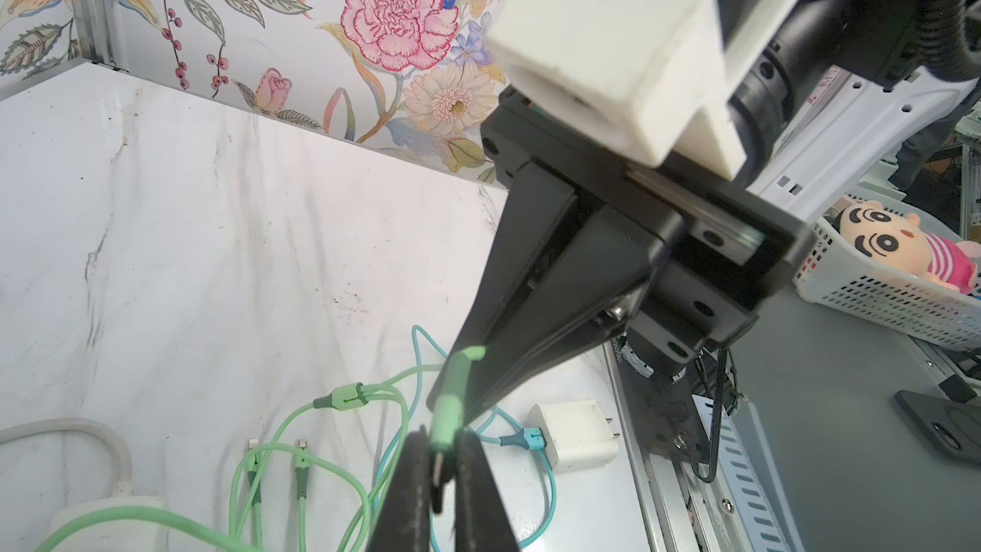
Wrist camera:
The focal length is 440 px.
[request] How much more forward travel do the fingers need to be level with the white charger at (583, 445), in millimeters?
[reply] 170 mm ahead.
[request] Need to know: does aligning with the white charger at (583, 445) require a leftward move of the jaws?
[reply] No.
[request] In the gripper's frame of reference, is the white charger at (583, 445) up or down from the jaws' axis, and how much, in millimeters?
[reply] Move the gripper 224 mm down.
